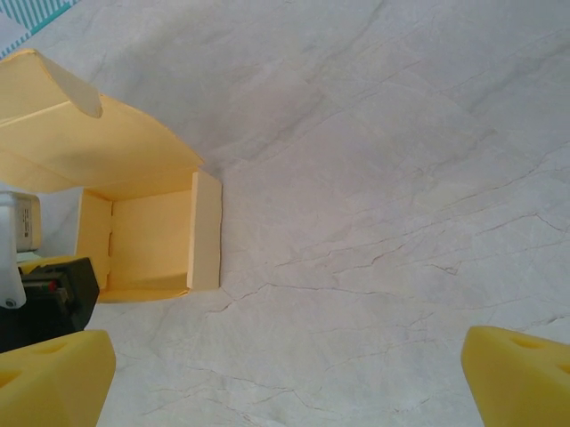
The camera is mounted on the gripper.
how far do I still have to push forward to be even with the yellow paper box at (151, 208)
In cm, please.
26.6 centimeters
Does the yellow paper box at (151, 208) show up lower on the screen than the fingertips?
No
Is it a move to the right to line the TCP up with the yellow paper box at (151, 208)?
No
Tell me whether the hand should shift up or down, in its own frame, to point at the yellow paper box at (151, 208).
Down
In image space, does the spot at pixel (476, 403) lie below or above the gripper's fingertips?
Below
